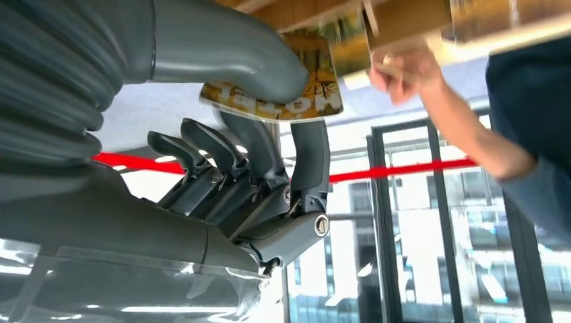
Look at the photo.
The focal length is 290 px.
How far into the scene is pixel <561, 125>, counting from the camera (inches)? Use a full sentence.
The z-distance from the camera to pixel <561, 125> is 21.3 inches.
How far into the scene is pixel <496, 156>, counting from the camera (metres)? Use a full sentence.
The estimated depth of pixel <496, 156> from the camera is 0.534 metres.
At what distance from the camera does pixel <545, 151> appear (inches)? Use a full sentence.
In this image, the depth of pixel <545, 151> is roughly 21.8 inches.
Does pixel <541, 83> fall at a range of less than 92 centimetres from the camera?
yep
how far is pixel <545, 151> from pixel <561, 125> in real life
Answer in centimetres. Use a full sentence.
distance from pixel <561, 125> to pixel <545, 151> is roughly 5.4 centimetres
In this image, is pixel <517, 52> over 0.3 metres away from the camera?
yep
